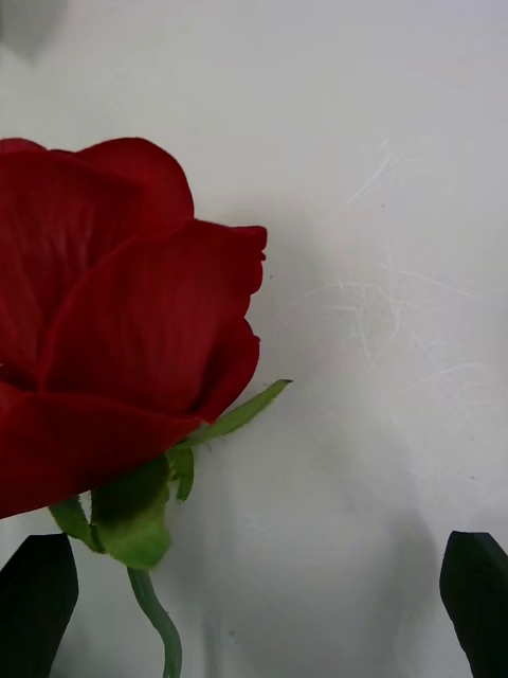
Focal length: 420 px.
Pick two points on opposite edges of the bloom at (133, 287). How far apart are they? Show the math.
Physical size ≈ 5.7 cm
Edge pixels: (133, 139), (133, 466)
Size in the image = 466 - 139 = 327 px
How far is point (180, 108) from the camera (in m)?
0.129
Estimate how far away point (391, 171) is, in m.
0.121
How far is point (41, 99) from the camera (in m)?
0.135
